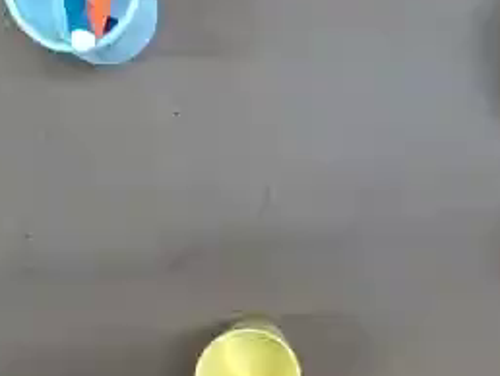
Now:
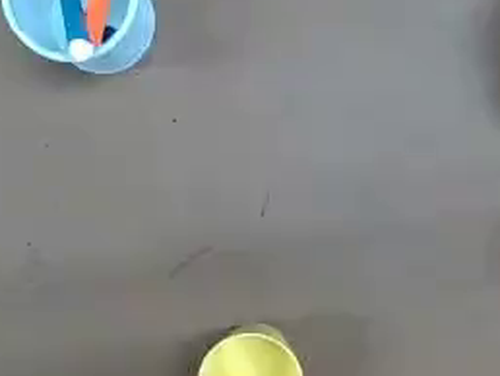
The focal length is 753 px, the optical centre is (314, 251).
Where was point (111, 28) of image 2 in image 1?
[113, 19]
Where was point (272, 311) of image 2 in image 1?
[271, 306]
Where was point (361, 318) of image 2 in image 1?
[360, 316]
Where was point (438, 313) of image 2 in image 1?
[438, 312]
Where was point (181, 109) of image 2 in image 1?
[182, 103]
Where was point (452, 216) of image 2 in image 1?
[454, 215]
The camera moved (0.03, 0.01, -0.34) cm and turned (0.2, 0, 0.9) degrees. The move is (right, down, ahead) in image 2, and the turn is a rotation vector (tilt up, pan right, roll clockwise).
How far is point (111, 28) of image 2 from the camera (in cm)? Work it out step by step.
Match in image 1: (113, 19)
Lens distortion: small
Corrected for the turn = (113, 19) rotated by (-0.2, 0, -0.9) degrees = (110, 25)
Parallax in y = 25 − 28 = -3 px, too small to triangulate
Estimated depth ≈ 54.5 cm
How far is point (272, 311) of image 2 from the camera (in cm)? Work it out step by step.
Match in image 1: (271, 306)
Lens distortion: small
Corrected for the turn = (271, 306) rotated by (-0.2, 0, -0.9) degrees = (272, 309)
Parallax in y = 309 − 311 = -2 px, too small to triangulate
Estimated depth ≈ 61.9 cm
